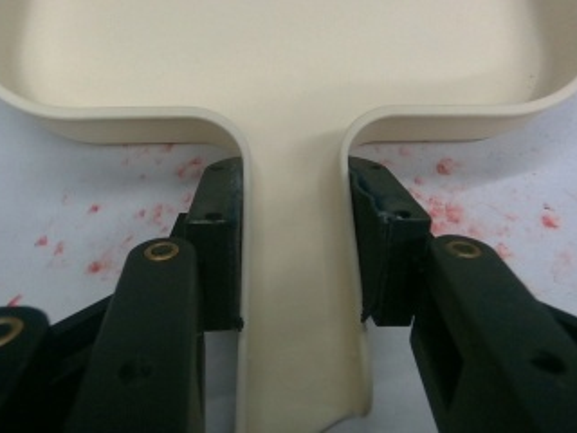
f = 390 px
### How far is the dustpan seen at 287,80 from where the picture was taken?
The camera's distance to the dustpan seen at 287,80 comes out to 114 millimeters.

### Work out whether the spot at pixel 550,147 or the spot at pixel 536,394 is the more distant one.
Of the spot at pixel 550,147 and the spot at pixel 536,394, the camera is farther from the spot at pixel 550,147.

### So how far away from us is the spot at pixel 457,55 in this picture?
The camera depth at the spot at pixel 457,55 is 119 millimeters.

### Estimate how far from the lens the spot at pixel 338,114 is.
The image puts the spot at pixel 338,114 at a depth of 111 millimeters.

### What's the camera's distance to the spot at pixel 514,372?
Looking through the camera, the spot at pixel 514,372 is about 50 millimeters away.

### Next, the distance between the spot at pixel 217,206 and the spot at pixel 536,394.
The Euclidean distance from the spot at pixel 217,206 to the spot at pixel 536,394 measures 59 millimeters.

